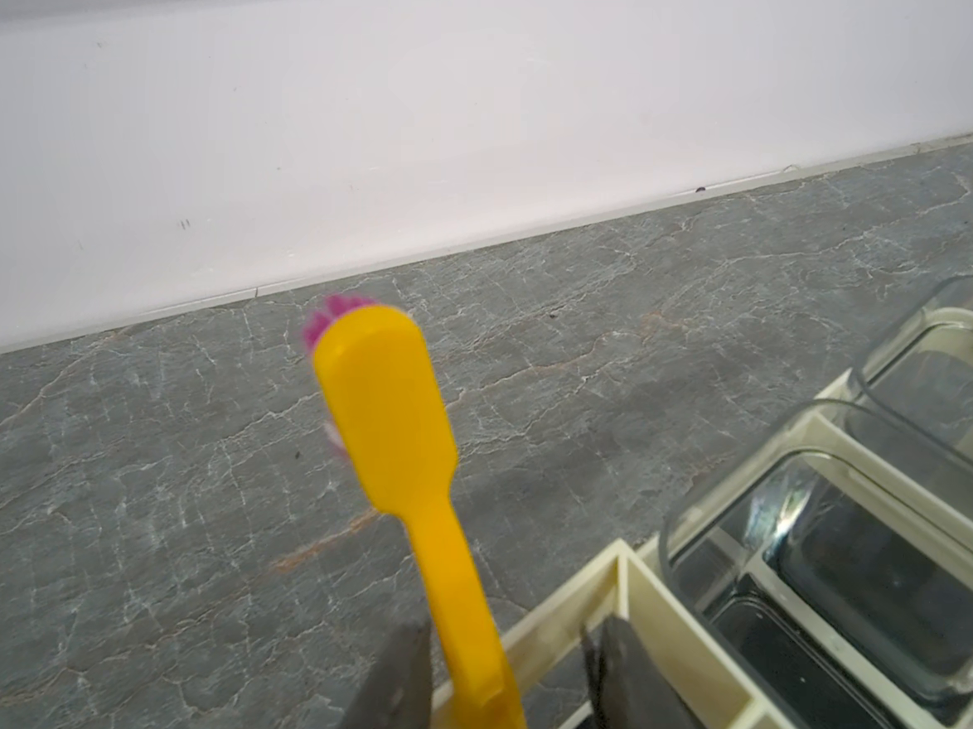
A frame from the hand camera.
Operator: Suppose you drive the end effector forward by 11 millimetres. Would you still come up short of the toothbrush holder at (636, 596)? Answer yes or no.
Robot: yes
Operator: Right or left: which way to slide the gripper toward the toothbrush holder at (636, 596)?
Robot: right
